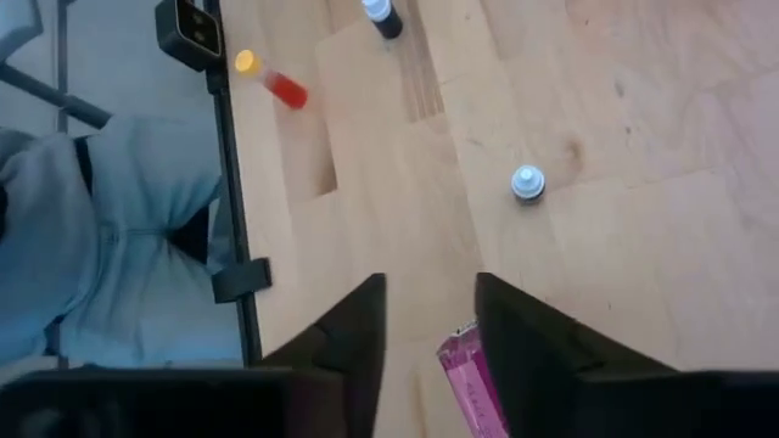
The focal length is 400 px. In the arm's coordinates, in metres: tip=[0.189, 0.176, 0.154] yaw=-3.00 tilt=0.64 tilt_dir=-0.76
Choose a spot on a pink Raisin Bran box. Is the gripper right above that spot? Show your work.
Pink Raisin Bran box: pixel (460, 354)
Spot straight below the gripper: (512, 277)
Offset right in the image ≈ -0.002 m
Offset up in the image ≈ -0.025 m
Image right, in the arm's axes = (cos(yaw), sin(yaw)) = (cos(-3.00), sin(-3.00)) = (-0.990, -0.141)
Image up, in the arm's axes = (-sin(yaw), cos(yaw)) = (0.141, -0.990)
Move = offset right * image right + offset up * image up = -0.002 * (-0.990, -0.141) + (-0.025) * (0.141, -0.990) = (-0.002, 0.025) m
Target = tip + move = (0.189, 0.176) + (-0.002, 0.025) = (0.187, 0.201) m
Distance to move = sqrt((-0.002)^2 + 0.025^2) = 0.025 m
Lined up (within 0.02 m)? 0.025 >= 0.02, so no
